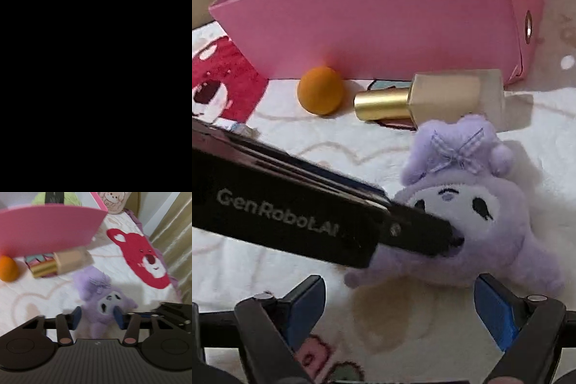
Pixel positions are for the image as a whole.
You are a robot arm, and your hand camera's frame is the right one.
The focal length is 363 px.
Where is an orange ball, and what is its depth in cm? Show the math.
Pixel: (320, 91)
Endpoints: (301, 106), (342, 77)
Span in pixels = √((342 - 301)² + (106 - 77)²) = 50 px
Physical span ≈ 4.3 cm
Depth = focal length × physical span / span in pixels = 363 × 4.3 / 50 = 31.2 cm
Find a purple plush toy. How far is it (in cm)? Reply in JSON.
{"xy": [462, 213], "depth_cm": 17.1}
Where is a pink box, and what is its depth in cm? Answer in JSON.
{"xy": [382, 6], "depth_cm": 22.6}
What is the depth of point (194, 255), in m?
0.255
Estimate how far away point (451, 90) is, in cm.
23.9
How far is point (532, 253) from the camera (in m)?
0.163
